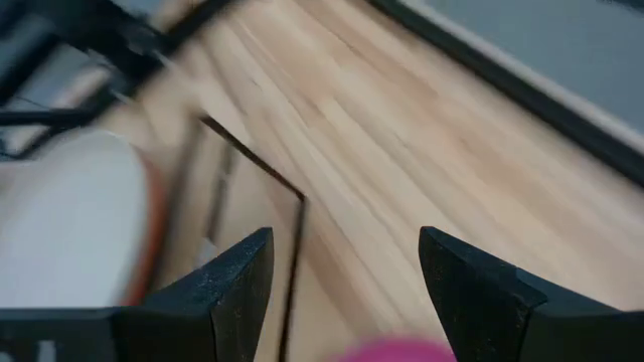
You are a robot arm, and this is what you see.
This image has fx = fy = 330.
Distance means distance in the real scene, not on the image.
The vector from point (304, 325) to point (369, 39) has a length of 37.2 cm.
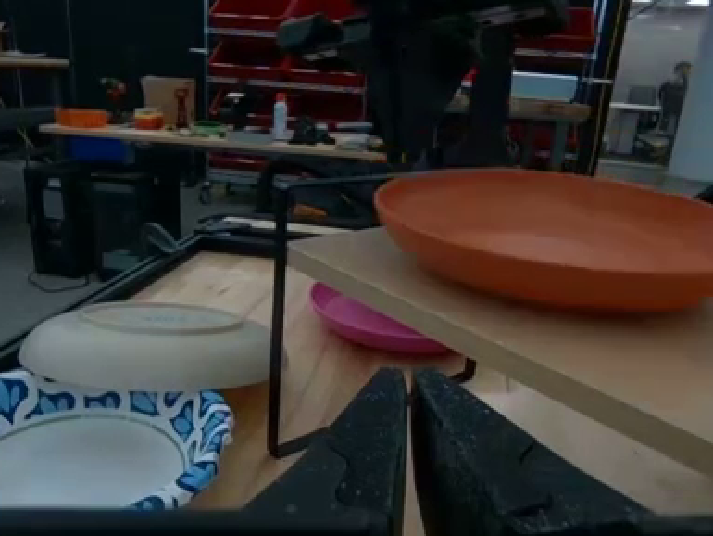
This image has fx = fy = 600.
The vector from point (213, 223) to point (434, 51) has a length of 59.5 cm.
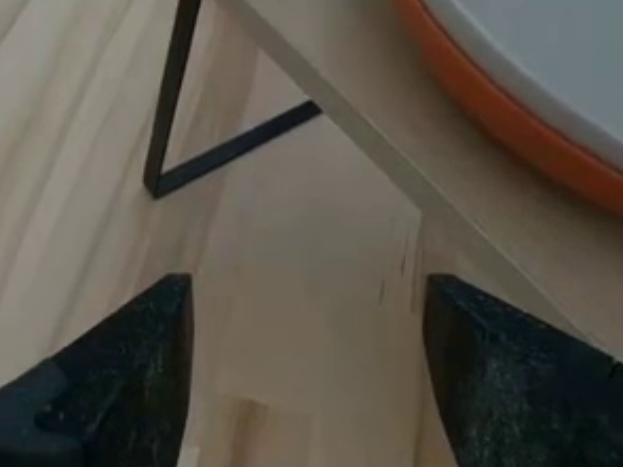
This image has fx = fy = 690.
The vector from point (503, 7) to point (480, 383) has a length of 16.9 cm.
